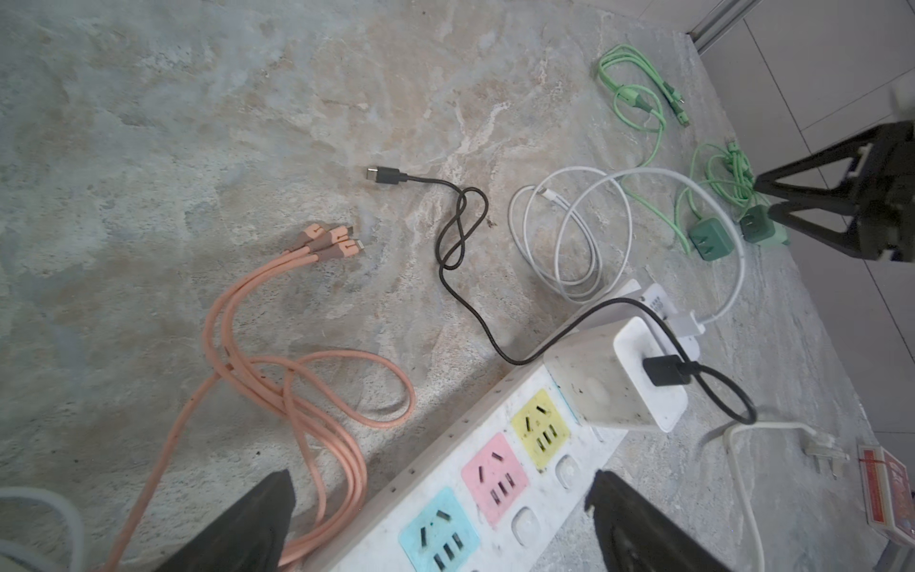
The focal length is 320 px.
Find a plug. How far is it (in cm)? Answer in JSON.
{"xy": [389, 175], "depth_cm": 23.3}
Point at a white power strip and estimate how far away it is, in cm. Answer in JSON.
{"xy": [478, 505], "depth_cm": 17.5}
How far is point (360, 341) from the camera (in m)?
0.203
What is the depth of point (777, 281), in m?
0.437
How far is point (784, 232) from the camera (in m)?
0.424
